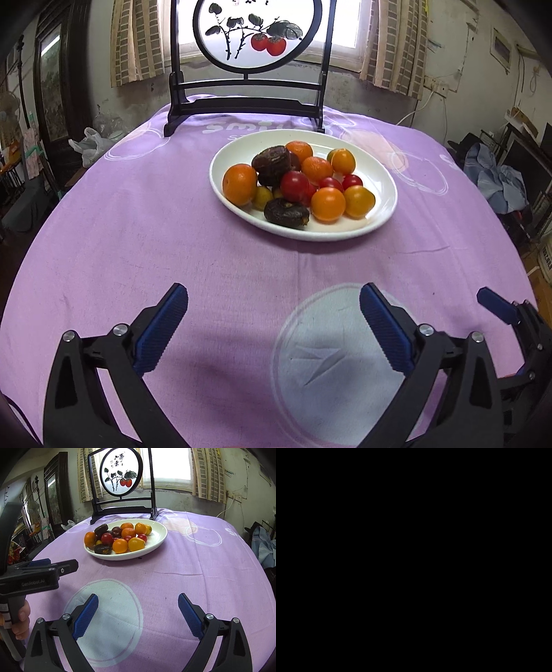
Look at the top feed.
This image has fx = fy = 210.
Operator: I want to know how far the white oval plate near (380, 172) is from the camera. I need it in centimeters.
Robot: 28.9 centimeters.
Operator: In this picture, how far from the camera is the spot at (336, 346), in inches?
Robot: 6.0 inches.
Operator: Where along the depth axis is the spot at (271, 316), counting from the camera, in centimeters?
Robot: 17.0 centimeters.
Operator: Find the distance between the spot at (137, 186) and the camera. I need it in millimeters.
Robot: 269 millimeters.
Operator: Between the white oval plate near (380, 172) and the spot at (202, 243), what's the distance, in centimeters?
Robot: 26.9 centimeters.
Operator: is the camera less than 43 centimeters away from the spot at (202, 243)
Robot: Yes.
